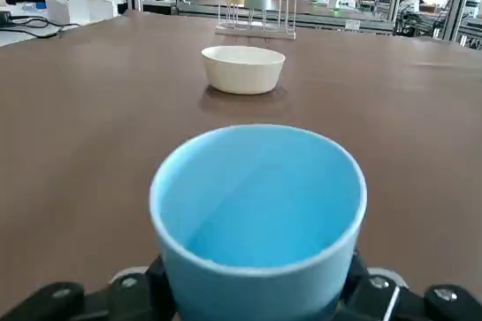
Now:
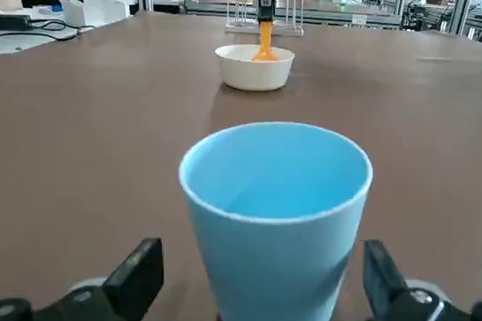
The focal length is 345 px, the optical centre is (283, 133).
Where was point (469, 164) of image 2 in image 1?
[468, 176]
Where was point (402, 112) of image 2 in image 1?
[397, 119]
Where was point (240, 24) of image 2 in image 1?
[231, 26]
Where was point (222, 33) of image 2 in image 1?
[212, 34]
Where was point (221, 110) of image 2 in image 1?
[205, 115]
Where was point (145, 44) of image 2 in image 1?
[131, 44]
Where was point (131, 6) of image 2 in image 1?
[119, 5]
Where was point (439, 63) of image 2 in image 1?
[433, 69]
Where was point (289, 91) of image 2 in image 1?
[279, 94]
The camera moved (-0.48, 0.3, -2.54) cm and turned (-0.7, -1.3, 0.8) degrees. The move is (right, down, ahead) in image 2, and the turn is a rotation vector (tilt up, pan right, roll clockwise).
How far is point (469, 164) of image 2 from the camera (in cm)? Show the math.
In image 1: (468, 176)
Lens distortion: small
Corrected for the turn = (468, 176) rotated by (0.7, 1.3, -0.8) degrees = (478, 170)
Disparity in x = 478 − 469 = 9 px, too small to triangulate
Depth ≈ 33.4 cm
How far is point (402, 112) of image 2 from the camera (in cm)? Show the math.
In image 1: (397, 119)
Lens distortion: small
Corrected for the turn = (397, 119) rotated by (0.7, 1.3, -0.8) degrees = (406, 113)
Disparity in x = 406 − 402 = 4 px, too small to triangulate
Depth ≈ 45.9 cm
